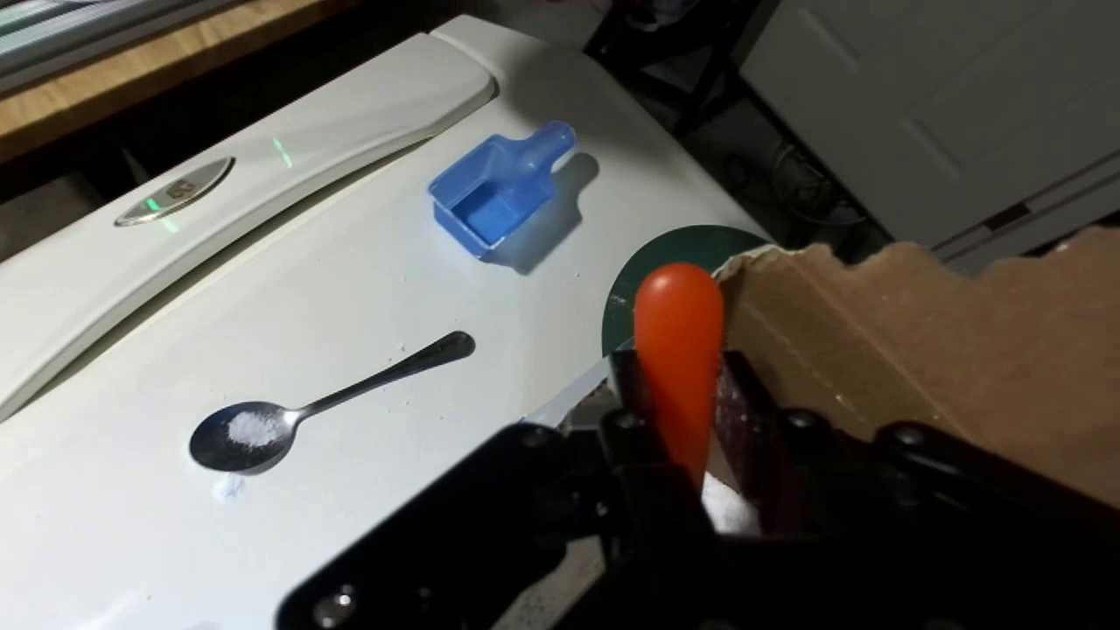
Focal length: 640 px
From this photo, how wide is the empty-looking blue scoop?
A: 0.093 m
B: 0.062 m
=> B: 0.062 m
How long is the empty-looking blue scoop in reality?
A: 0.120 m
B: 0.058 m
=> A: 0.120 m
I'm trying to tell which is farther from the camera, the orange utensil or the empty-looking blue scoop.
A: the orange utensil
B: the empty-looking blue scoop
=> B: the empty-looking blue scoop
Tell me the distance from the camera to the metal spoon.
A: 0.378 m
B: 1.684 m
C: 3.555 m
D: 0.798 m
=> A: 0.378 m
